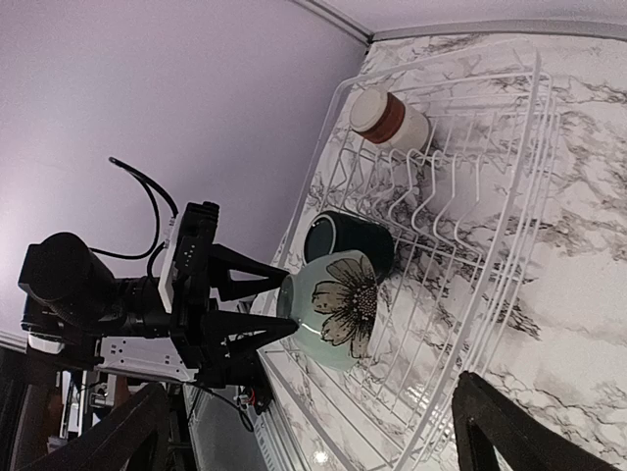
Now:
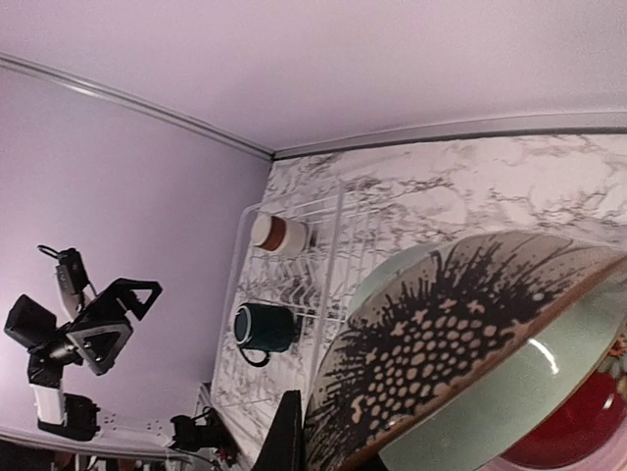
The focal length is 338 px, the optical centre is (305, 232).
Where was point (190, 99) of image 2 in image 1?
out of view
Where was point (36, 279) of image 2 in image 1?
[51, 159]
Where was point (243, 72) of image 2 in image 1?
out of view
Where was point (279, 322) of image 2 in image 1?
[375, 245]
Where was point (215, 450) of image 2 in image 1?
[242, 389]
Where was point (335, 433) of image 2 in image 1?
on the gripper
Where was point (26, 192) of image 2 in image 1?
[49, 53]
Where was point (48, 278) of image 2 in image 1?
[65, 158]
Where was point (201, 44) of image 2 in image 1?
out of view
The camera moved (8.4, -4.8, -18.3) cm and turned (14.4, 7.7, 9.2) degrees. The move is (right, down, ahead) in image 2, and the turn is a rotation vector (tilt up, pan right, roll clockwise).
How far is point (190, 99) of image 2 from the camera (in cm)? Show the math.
Match in image 1: out of view, so can't triangulate
Depth by eye ~ 71.8 cm
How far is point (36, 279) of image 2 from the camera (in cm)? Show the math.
Match in image 1: (51, 159)
Lens distortion: too large to triangulate
Depth by eye ~ 66.2 cm
